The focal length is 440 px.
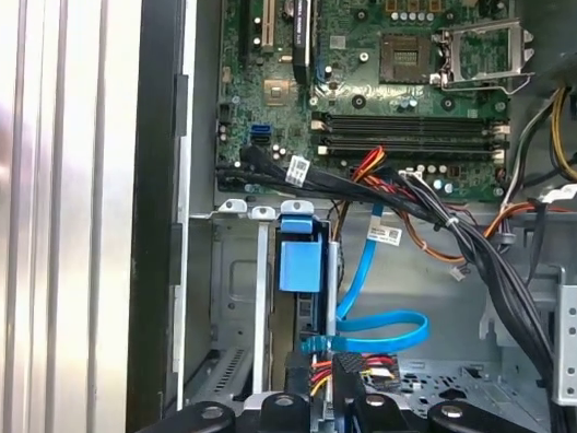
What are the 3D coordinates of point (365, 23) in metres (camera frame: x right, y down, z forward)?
(0.066, -0.165, 0.365)

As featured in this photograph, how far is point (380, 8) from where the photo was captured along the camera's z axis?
14.32 inches

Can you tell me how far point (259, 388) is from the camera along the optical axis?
23.2 cm

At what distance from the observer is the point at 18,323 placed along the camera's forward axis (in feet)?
1.33

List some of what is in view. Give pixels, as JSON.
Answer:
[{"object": "looped blue cable", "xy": [378, 323]}]

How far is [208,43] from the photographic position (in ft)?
1.09

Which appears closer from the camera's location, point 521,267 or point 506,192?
point 521,267

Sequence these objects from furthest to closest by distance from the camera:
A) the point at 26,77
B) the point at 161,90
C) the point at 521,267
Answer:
the point at 26,77 > the point at 521,267 > the point at 161,90

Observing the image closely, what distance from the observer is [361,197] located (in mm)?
302

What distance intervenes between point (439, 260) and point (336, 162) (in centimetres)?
12.6

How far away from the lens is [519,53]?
33.2 centimetres

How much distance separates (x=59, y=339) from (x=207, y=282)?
15.6cm

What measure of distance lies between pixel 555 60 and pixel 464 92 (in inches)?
2.87

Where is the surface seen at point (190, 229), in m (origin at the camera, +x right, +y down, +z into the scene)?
(-0.071, 0.009, 0.316)

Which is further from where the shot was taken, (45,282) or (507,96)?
(45,282)

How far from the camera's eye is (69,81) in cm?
40.0

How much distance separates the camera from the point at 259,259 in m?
0.23

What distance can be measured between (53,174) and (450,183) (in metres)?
0.35
